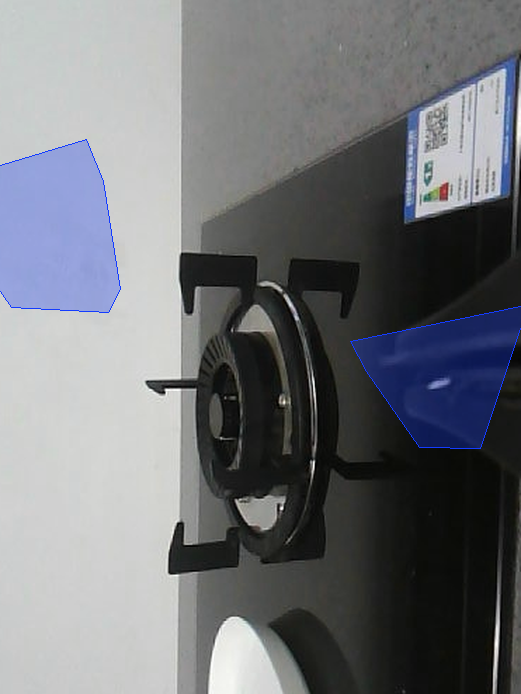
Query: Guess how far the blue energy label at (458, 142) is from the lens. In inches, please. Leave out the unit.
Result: 10.6
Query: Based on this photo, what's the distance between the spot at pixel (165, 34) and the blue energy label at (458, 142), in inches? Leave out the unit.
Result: 21.2
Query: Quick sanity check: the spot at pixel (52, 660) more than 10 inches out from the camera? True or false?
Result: True
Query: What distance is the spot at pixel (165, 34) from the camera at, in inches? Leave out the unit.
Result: 28.4
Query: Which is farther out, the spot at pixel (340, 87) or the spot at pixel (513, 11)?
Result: spot at pixel (340, 87)
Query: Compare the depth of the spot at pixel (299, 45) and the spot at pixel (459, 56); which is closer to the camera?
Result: spot at pixel (459, 56)
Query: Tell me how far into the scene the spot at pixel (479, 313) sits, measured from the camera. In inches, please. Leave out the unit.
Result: 3.2
